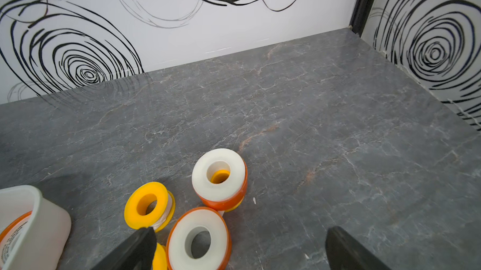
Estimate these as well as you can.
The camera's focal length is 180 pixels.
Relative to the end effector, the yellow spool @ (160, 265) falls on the left.
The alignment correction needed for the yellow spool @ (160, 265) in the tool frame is 8.7 cm left and 11.8 cm down.
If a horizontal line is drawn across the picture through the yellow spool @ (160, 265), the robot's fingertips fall above it.
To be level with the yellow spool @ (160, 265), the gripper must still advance 5.1 cm.
